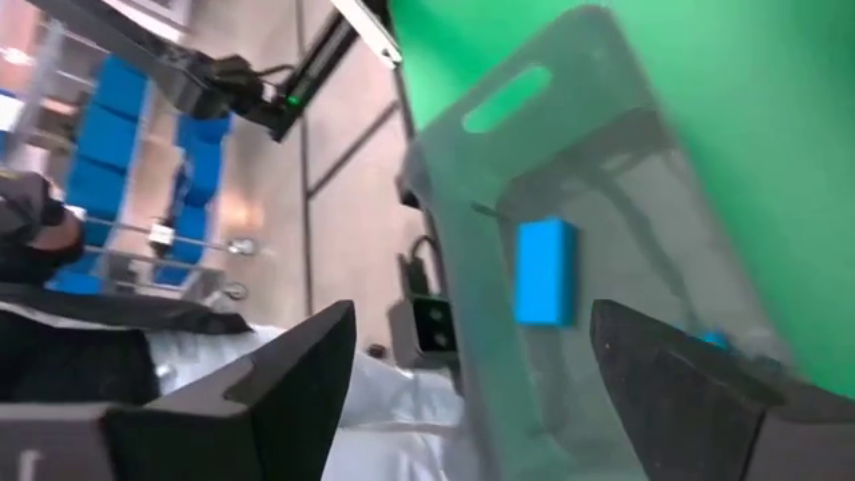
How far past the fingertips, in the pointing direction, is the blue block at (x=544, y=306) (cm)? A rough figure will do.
around 12 cm
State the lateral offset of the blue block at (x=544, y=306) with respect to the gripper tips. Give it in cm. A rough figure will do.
5 cm right
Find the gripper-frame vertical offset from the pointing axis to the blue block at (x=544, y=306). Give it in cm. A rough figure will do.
6 cm down
